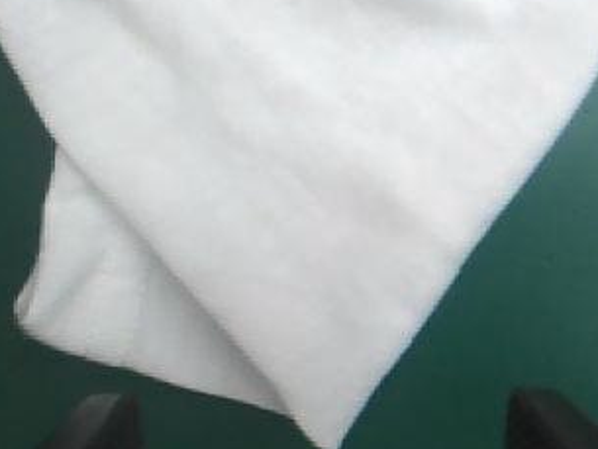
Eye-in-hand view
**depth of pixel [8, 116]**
about 0.164 m

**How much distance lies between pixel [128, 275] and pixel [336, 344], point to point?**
about 0.039 m

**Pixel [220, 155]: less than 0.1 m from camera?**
no

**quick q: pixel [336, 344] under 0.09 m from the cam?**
no

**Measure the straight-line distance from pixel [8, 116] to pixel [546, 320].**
about 0.098 m

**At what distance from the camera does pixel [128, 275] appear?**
about 0.171 m

